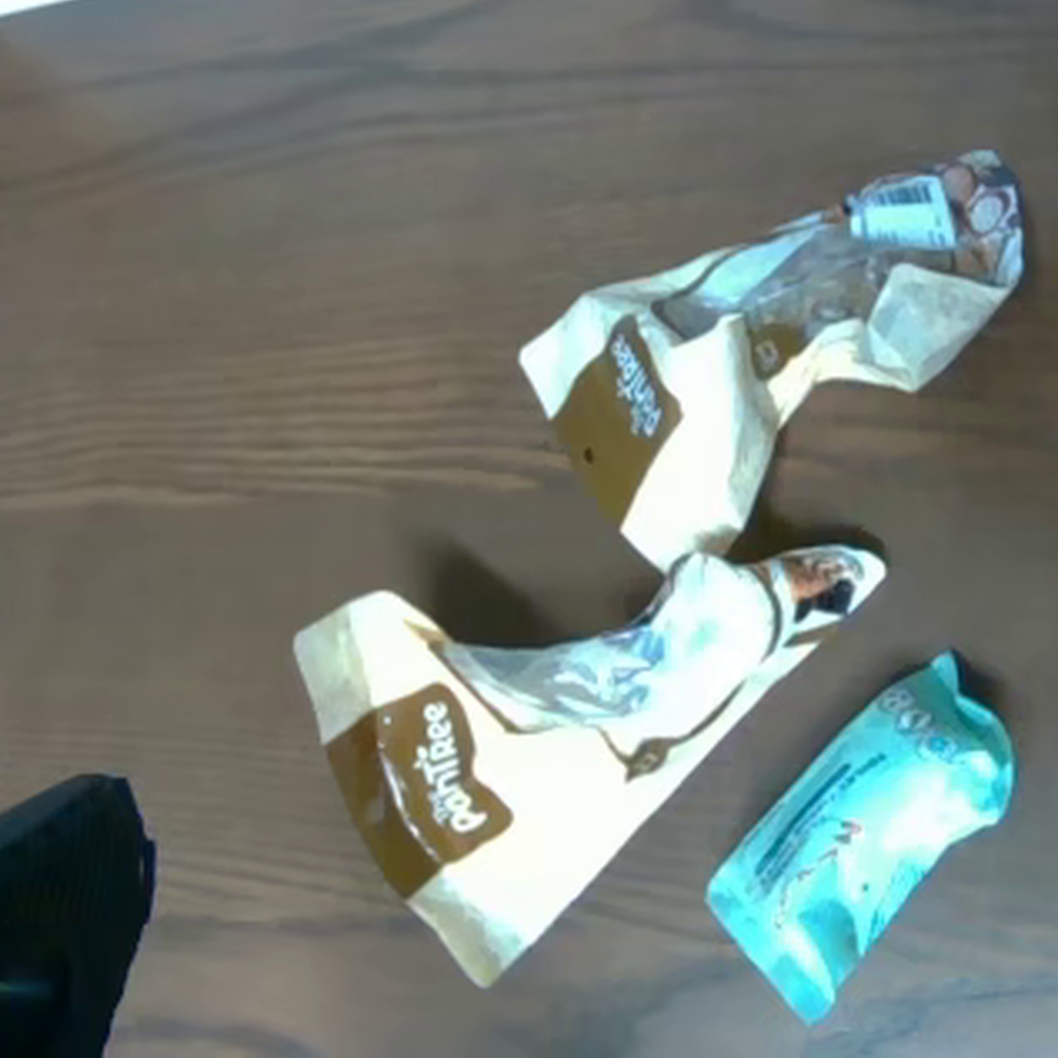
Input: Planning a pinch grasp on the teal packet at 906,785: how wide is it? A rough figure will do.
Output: My estimate is 52 millimeters.
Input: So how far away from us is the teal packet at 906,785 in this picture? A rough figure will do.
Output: 351 millimeters from the camera.
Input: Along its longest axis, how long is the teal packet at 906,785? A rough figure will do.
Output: It's about 113 millimeters long.
